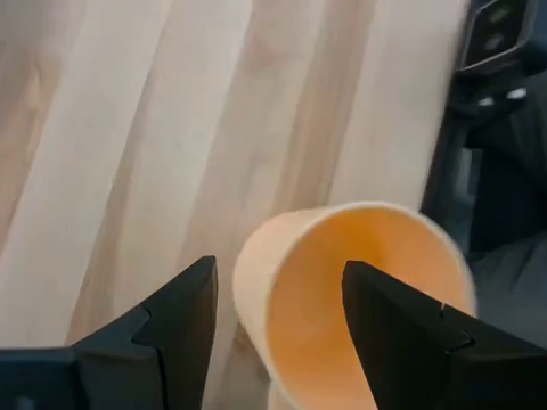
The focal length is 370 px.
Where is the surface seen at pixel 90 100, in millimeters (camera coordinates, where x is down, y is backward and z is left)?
(-58, -199, 102)

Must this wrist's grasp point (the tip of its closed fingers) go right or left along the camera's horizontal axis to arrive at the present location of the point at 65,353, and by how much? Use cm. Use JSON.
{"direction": "left", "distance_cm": 2.2}

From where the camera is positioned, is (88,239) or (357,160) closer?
(88,239)

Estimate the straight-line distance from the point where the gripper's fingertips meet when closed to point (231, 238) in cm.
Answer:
11.3

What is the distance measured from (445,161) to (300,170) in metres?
0.105

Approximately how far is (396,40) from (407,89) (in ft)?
0.111

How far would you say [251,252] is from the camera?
201mm

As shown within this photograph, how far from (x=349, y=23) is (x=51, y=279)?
0.239 metres

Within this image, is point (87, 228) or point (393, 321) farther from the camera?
point (87, 228)

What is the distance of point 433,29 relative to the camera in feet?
0.865

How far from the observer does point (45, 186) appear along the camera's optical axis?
0.628 ft

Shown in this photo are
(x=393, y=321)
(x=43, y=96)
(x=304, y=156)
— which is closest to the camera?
(x=393, y=321)

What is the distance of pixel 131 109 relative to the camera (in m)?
0.205

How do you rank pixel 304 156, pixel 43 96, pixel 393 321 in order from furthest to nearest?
pixel 304 156 > pixel 43 96 > pixel 393 321

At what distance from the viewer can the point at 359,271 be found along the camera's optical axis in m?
0.097

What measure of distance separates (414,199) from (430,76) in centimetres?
8.6

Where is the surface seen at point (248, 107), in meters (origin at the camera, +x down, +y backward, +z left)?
(-0.059, -0.225, 0.015)

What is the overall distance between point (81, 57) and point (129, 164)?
6.5cm

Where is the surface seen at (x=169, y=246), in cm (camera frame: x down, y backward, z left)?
(2.4, -21.0, 6.0)

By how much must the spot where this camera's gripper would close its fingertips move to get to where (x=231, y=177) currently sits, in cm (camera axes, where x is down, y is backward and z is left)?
(-3.6, -11.1, 2.7)

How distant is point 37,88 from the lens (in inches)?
7.52

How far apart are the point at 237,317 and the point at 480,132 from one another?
21.1 cm

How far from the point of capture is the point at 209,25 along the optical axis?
0.719ft

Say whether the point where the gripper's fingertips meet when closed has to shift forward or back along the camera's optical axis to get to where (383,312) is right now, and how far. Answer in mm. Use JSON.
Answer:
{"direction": "back", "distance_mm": 28}

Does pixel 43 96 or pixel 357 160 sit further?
pixel 357 160

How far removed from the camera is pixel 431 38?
263mm

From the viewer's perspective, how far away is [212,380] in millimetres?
215
